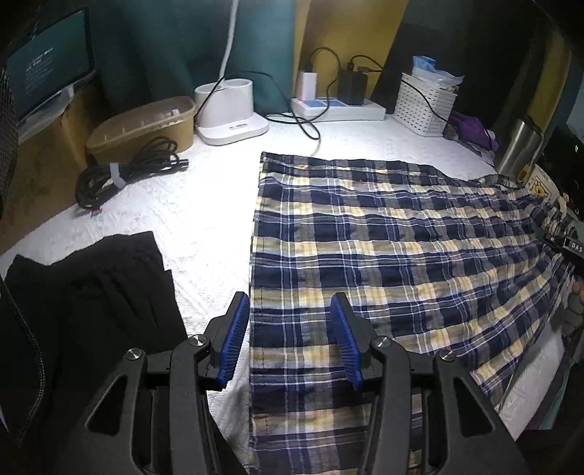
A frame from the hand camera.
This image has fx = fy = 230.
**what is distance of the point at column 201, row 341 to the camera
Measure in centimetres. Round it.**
In camera coordinates, the point at column 201, row 341 has a depth of 8 cm.

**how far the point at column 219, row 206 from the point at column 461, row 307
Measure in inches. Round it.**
The segment joining the point at column 219, row 206 and the point at column 461, row 307 has a length of 9 in.

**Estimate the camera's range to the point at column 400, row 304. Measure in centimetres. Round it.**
Measured from the camera, the point at column 400, row 304 is 15 cm away.

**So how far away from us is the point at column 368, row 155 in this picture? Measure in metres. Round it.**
Seen from the camera, the point at column 368, row 155 lies at a depth of 0.29 m.

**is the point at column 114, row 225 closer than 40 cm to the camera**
yep

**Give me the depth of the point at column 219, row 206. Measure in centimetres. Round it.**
The point at column 219, row 206 has a depth from the camera of 21 cm.

